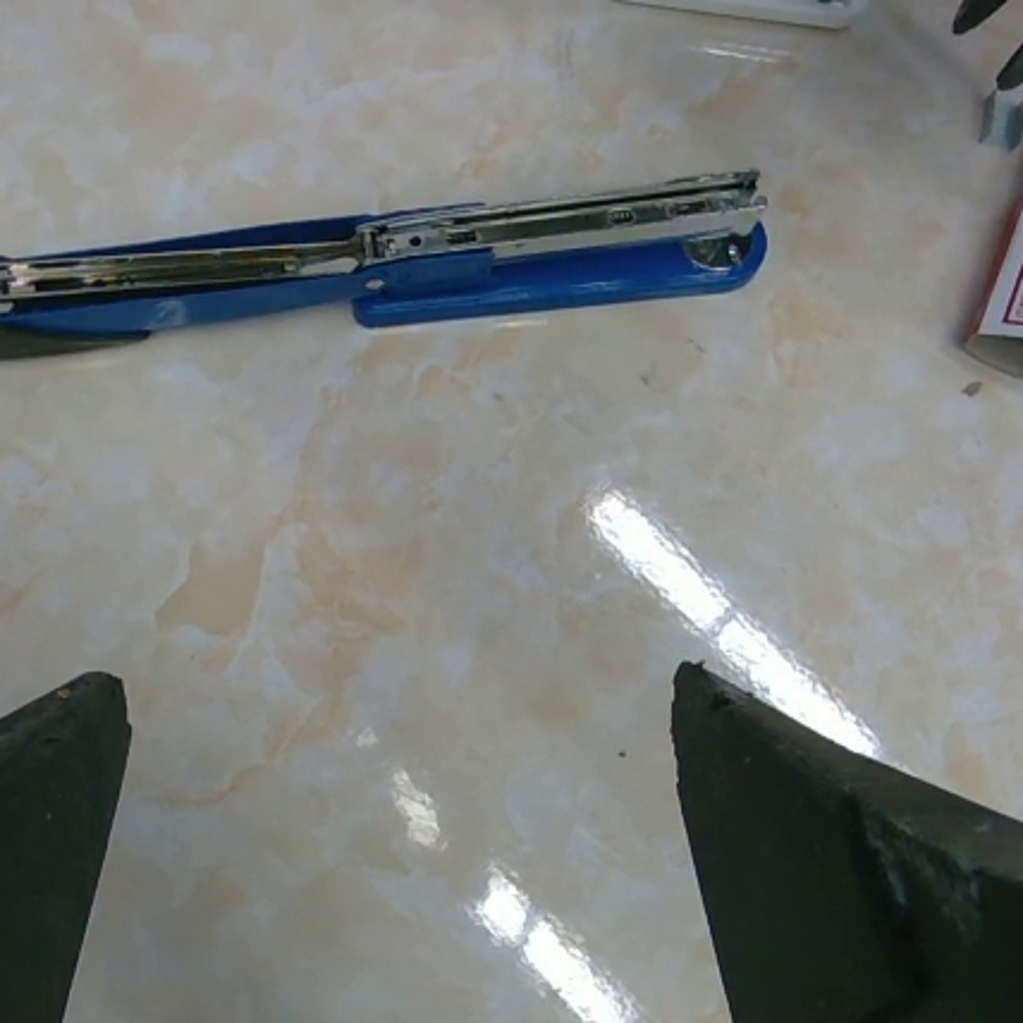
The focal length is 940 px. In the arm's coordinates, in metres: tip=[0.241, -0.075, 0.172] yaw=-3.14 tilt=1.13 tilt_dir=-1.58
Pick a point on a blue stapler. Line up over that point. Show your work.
Blue stapler: at (687, 237)
Where the gripper would land: (391, 758)
Error right in the picture ≈ 0.104 m
Error up in the picture ≈ 0.180 m
Picture right, in the arm's axes = (cos(yaw), sin(yaw)) = (cos(-3.14), sin(-3.14)) = (-1.000, -0.002)
Picture up, in the arm's axes = (-sin(yaw), cos(yaw)) = (0.002, -1.000)
Move = error right * picture right + error up * picture up = 0.104 * (-1.000, -0.002) + 0.180 * (0.002, -1.000) = (-0.104, -0.180) m
Target = tip + move = (0.241, -0.075) + (-0.104, -0.180) = (0.137, -0.255) m
Length of the move = sqrt((-0.104)^2 + (-0.180)^2) = 0.208 m
Lined up to begin with (within 0.02 m)? 0.208 >= 0.02, so no
